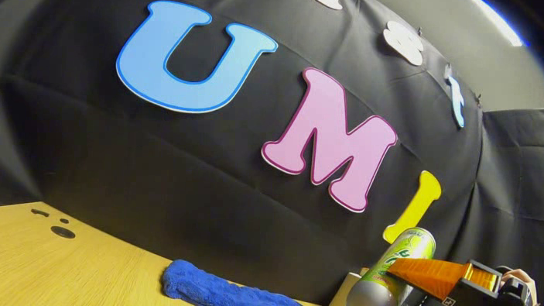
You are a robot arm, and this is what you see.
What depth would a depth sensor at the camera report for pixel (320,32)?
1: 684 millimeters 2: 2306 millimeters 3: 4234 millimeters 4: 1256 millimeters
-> 1
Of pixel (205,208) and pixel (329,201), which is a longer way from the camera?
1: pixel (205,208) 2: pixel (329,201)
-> 2
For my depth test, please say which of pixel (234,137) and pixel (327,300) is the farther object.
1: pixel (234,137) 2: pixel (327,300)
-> 2
